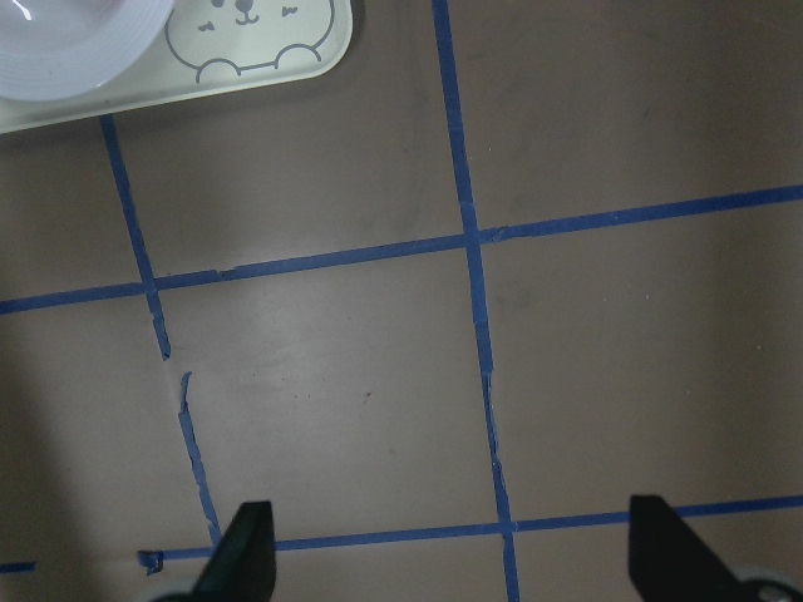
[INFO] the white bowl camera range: 0.394 m
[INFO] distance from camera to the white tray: 0.392 m
